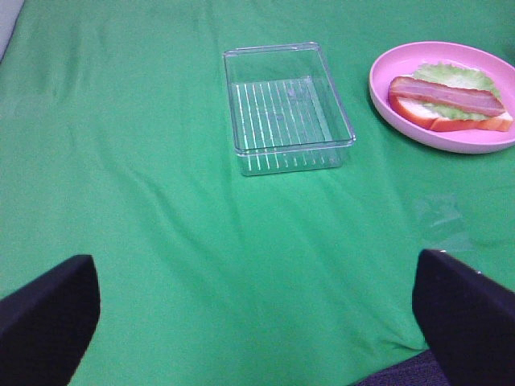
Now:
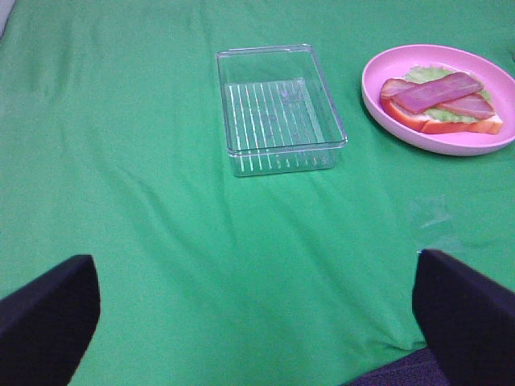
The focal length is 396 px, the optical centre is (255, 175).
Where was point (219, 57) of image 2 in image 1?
[226, 56]
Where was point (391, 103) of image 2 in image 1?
[399, 101]
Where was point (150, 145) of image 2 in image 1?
[158, 144]
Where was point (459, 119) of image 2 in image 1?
[469, 116]
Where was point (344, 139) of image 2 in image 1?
[352, 137]
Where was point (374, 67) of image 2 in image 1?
[382, 65]
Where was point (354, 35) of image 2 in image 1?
[361, 33]
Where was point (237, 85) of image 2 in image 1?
[244, 84]
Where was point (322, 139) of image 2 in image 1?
[330, 138]
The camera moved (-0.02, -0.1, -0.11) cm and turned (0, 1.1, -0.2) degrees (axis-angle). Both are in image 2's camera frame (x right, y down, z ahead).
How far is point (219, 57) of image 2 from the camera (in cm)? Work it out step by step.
In image 1: (226, 56)
Lens distortion: small
Corrected for the turn = (226, 56) rotated by (0, -1.1, 0.2) degrees = (219, 56)
Shift in y = 56 - 57 = -1 px, too small to triangulate
Depth ≈ 54.2 cm
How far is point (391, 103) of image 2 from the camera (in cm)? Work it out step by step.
In image 1: (399, 101)
Lens distortion: small
Corrected for the turn = (399, 101) rotated by (0, -1.1, 0.2) degrees = (391, 102)
Shift in y = 102 - 103 = -1 px, too small to triangulate
Depth ≈ 51.2 cm
